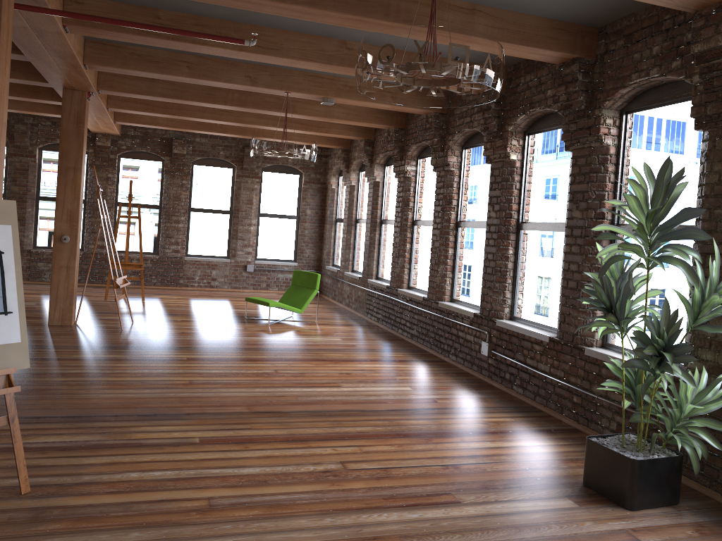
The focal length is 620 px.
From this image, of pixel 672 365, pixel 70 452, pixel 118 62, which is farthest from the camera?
pixel 118 62

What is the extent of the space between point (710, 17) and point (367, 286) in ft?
24.6

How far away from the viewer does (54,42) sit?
19.2ft

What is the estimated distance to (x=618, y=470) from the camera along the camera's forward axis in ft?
12.3

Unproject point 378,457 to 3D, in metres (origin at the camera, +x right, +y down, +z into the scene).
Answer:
(0.12, 1.47, 4.25)

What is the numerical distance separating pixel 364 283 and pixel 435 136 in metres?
3.74

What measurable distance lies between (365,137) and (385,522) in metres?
8.21

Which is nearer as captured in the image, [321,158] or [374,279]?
[374,279]

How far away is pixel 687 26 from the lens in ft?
14.3

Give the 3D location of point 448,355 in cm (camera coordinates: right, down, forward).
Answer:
(107, 140, 770)

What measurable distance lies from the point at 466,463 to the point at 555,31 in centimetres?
350

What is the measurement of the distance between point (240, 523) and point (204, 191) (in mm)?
10978

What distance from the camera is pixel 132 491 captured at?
136 inches

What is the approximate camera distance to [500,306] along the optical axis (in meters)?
6.70

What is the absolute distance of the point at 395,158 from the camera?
965 centimetres

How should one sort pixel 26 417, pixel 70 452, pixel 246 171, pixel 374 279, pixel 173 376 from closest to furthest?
1. pixel 70 452
2. pixel 26 417
3. pixel 173 376
4. pixel 374 279
5. pixel 246 171

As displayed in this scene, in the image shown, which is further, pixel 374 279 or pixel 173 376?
pixel 374 279

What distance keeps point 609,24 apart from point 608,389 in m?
2.97

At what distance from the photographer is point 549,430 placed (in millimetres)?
5158

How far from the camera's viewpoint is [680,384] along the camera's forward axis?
12.4 feet

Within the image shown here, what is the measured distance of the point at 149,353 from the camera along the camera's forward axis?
6936mm

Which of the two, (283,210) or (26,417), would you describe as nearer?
(26,417)

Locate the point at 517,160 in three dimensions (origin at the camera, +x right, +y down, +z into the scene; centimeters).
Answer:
(167, -86, 664)
